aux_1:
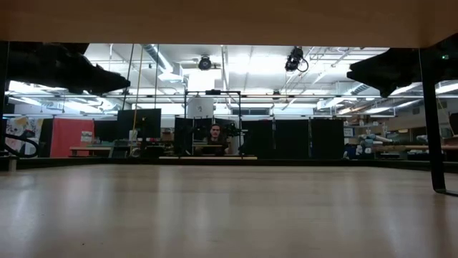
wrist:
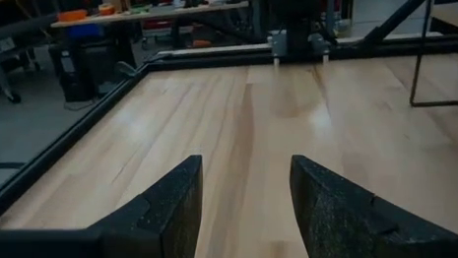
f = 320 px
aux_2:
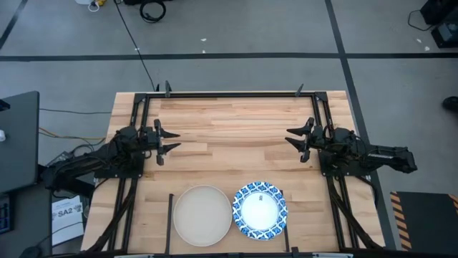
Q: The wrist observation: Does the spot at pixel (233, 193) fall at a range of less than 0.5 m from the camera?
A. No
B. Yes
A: B
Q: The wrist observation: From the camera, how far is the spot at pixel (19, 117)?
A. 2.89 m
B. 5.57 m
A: A
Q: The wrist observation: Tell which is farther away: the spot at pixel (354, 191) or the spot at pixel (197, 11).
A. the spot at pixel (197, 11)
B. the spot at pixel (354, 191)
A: A
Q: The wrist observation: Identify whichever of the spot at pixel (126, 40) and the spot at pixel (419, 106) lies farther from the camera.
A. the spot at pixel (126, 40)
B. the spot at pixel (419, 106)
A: A
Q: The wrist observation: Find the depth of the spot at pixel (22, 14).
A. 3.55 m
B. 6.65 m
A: A
